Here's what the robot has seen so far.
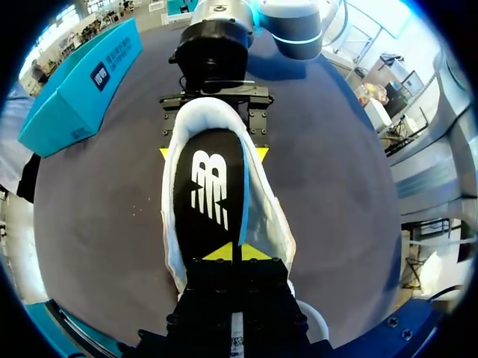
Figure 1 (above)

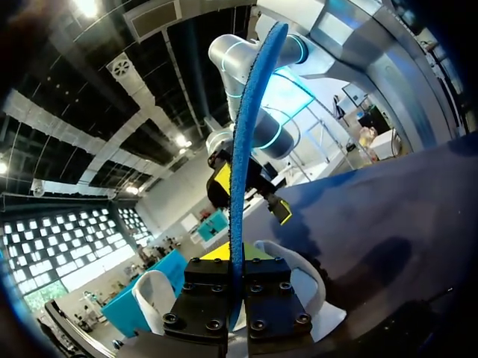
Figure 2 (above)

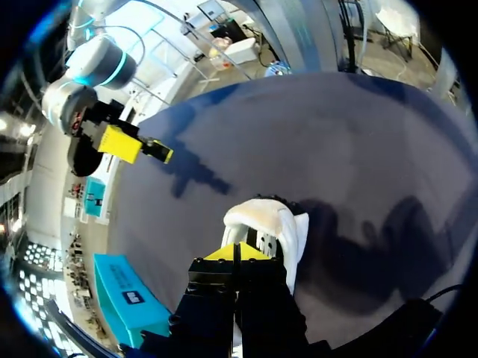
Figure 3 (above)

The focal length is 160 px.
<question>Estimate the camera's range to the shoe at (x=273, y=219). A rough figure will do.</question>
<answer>The depth is 5 inches.</answer>
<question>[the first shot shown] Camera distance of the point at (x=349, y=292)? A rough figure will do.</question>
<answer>It's about 7 inches away.</answer>
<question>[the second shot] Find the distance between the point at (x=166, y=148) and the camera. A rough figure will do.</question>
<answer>That's 268 inches.</answer>
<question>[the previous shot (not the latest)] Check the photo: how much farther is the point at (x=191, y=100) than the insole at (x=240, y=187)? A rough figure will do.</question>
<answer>The gap is 219 inches.</answer>
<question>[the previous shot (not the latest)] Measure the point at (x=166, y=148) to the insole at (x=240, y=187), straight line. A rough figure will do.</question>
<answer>My estimate is 304 inches.</answer>
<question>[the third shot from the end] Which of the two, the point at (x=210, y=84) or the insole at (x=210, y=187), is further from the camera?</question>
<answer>The point at (x=210, y=84) is farther.</answer>
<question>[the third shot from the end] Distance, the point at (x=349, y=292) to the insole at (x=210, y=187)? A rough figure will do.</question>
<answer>Looks like 12 inches.</answer>
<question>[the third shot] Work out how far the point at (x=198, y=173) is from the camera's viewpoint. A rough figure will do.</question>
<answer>Maybe 13 inches.</answer>
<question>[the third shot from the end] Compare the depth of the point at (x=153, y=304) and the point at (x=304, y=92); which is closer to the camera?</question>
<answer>The point at (x=153, y=304) is closer.</answer>
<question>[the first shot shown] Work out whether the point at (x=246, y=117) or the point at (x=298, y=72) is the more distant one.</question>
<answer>The point at (x=298, y=72) is the farther one.</answer>
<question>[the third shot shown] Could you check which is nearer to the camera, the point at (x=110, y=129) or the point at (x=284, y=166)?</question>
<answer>The point at (x=110, y=129) sits closer.</answer>
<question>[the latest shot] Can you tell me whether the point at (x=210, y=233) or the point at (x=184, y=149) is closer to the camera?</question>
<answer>The point at (x=210, y=233) is in front.</answer>
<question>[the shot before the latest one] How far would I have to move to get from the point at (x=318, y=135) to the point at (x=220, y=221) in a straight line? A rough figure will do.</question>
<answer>approx 108 inches</answer>
